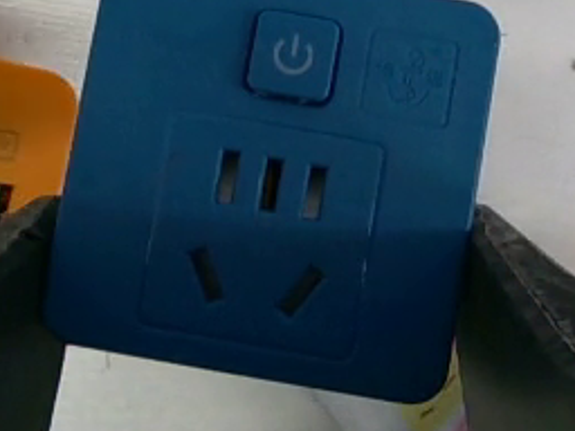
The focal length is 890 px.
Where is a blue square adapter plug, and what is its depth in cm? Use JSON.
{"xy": [270, 194], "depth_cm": 12.9}
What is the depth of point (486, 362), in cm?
11.7
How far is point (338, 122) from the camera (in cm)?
12.8
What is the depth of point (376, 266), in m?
0.126
